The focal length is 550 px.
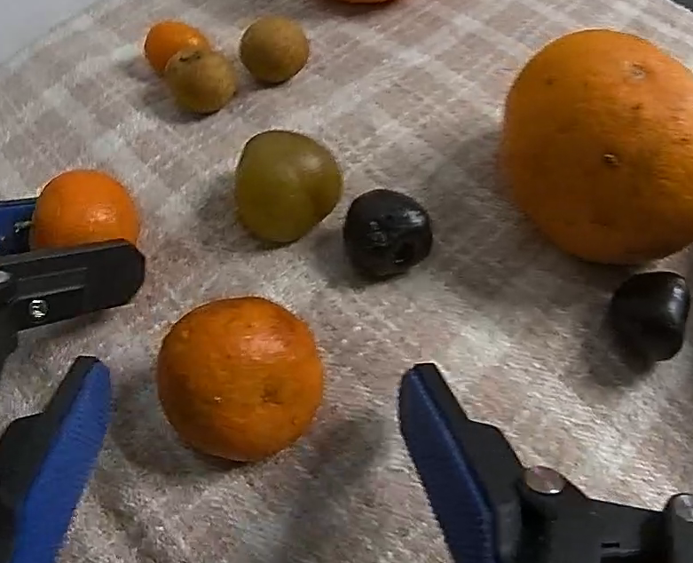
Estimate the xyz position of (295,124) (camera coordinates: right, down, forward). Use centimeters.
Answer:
(-1.8, -5.6, 18.8)

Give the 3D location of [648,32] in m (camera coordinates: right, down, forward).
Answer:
(0.153, -0.114, 0.216)

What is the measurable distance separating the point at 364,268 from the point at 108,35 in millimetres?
179

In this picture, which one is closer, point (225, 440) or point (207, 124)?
point (225, 440)

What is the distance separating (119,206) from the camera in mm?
142

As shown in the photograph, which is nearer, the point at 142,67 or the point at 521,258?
the point at 521,258

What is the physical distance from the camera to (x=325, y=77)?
204mm

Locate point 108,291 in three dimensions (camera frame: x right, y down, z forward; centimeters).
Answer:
(-6.2, 0.3, 13.5)

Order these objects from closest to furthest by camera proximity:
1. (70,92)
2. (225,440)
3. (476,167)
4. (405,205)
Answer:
(225,440)
(405,205)
(476,167)
(70,92)

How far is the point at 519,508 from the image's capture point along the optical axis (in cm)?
7.6

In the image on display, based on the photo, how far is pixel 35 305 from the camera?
0.110 metres

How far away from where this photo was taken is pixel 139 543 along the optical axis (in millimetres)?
118

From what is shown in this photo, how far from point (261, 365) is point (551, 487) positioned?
0.207 feet

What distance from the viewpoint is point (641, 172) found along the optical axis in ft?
0.409

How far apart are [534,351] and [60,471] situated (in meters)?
0.121

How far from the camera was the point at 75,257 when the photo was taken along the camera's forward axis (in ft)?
0.403

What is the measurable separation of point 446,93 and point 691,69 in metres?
0.126

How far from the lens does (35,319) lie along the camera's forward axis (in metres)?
0.111

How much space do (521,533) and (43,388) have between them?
0.130 m

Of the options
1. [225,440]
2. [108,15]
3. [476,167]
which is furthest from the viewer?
[108,15]

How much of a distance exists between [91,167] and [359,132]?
0.323 feet

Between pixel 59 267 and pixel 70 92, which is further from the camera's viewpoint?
pixel 70 92

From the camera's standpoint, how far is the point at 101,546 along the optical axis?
0.116 metres
